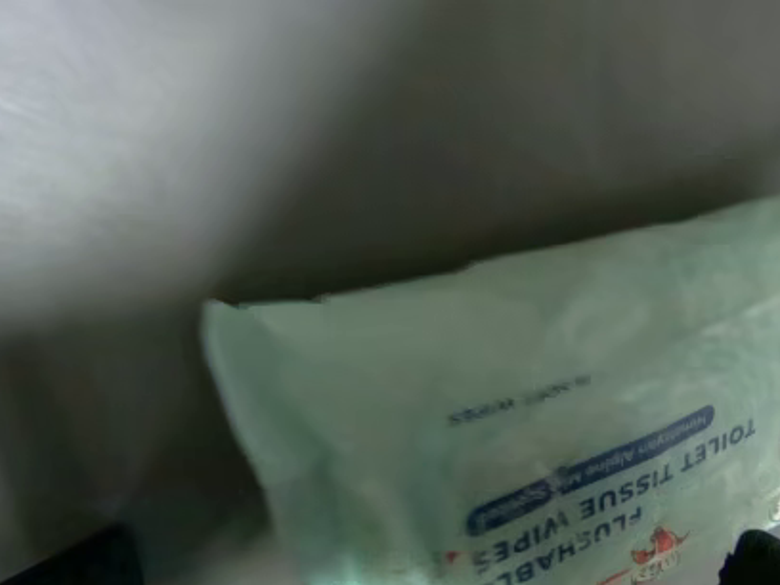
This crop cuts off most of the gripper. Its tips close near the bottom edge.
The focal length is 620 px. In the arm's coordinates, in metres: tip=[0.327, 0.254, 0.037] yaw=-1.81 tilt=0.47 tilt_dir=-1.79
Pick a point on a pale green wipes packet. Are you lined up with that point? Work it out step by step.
Pale green wipes packet: at (526, 421)
Going straight down, the gripper lands at: (419, 563)
Gap right in the picture ≈ 0.016 m
Gap up in the picture ≈ 0.022 m
Picture right, in the arm's axes = (cos(yaw), sin(yaw)) = (cos(-1.81), sin(-1.81)) = (-0.237, -0.972)
Picture up, in the arm's axes = (-sin(yaw), cos(yaw)) = (0.972, -0.237)
Move = gap right * picture right + gap up * picture up = 0.016 * (-0.237, -0.972) + 0.022 * (0.972, -0.237) = (0.018, -0.021) m
New position = tip + move = (0.327, 0.254) + (0.018, -0.021) = (0.345, 0.233) m
Length of the move = sqrt(0.018^2 + (-0.021)^2) = 0.028 m
Lined up (within 0.02 m)? 0.028 >= 0.02, so no
